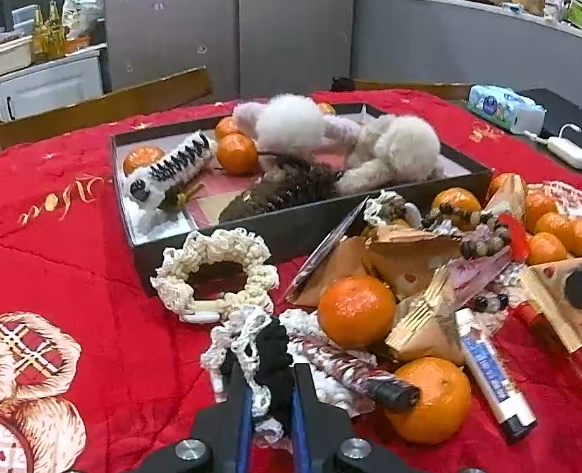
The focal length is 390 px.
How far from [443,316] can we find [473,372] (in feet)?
0.130

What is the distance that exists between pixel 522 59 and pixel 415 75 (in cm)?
44.0

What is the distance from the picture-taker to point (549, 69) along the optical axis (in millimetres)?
766

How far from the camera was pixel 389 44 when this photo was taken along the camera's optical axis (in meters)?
1.281

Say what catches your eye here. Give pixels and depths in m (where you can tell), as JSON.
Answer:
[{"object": "white tube", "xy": [495, 374], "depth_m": 0.171}, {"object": "dark shallow box", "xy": [299, 235], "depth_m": 0.255}, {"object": "cream crochet ring", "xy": [217, 270]}, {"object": "black-and-white crochet scrunchie", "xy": [267, 352], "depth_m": 0.105}]

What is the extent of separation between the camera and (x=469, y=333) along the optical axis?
0.190m

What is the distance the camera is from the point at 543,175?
1.411 feet

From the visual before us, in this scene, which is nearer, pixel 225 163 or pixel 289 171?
pixel 289 171

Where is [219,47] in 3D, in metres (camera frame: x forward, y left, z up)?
(1.194, 0.234, 0.650)

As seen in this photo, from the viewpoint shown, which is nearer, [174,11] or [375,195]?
[375,195]

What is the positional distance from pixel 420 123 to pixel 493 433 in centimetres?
24.6

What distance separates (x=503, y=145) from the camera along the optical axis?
1.654ft

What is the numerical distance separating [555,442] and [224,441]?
0.178 metres

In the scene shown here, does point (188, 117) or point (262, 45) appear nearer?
point (188, 117)

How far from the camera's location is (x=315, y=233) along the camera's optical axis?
261 millimetres

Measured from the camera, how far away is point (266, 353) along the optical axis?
4.14 inches

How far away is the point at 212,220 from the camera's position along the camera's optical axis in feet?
0.955

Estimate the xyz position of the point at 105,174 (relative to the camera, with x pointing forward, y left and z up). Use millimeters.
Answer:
(366, 191, 68)
